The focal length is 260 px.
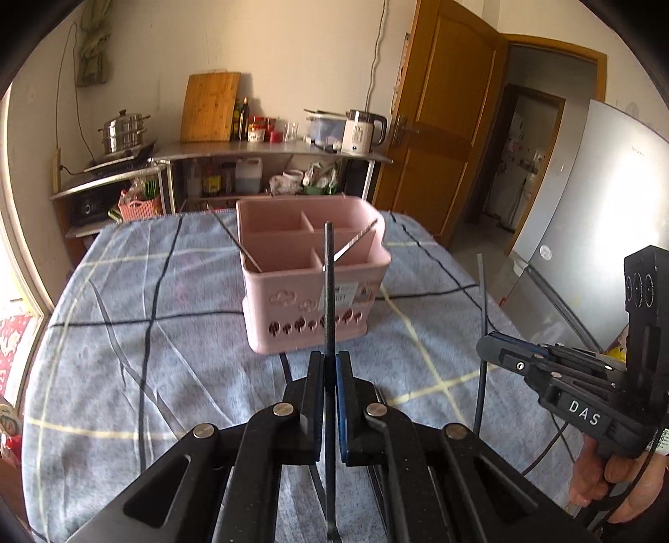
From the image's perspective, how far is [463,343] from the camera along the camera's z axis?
0.33m

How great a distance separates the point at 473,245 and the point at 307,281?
269.3 centimetres

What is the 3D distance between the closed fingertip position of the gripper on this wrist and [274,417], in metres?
0.06

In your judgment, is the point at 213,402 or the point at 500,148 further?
the point at 500,148

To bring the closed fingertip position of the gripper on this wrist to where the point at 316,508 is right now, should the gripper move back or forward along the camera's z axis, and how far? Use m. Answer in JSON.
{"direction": "forward", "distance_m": 0.030}

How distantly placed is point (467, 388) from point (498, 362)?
0.504ft

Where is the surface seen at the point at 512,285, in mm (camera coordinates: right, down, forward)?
(1684, -61, 1954)

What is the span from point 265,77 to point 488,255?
253.4cm

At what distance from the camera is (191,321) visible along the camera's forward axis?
0.28 m

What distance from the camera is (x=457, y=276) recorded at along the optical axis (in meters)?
0.46

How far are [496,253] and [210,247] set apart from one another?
2.86 meters

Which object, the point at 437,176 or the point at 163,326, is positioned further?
the point at 437,176

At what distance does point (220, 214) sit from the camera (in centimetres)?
50.2

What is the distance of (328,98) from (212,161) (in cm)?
80.0

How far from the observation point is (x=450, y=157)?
1390 millimetres

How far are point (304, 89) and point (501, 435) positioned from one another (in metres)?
1.73

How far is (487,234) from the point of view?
2.79 meters

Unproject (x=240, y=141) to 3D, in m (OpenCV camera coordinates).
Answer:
(-0.510, -0.852, 1.203)

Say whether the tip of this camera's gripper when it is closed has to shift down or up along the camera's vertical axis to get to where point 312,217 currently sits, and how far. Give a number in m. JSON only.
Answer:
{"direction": "up", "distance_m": 0.122}

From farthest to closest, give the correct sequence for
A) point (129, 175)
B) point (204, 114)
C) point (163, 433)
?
point (204, 114), point (129, 175), point (163, 433)

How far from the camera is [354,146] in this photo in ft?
3.68

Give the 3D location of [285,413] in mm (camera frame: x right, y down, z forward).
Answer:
(-15, 40, 78)

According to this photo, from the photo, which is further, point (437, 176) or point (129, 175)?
point (437, 176)

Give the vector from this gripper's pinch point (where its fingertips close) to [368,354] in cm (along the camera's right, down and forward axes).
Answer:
(4.4, 3.9, 16.6)

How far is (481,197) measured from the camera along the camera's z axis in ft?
8.98

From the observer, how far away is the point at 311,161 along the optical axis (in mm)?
1477

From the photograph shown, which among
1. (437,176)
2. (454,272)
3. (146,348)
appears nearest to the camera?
(146,348)
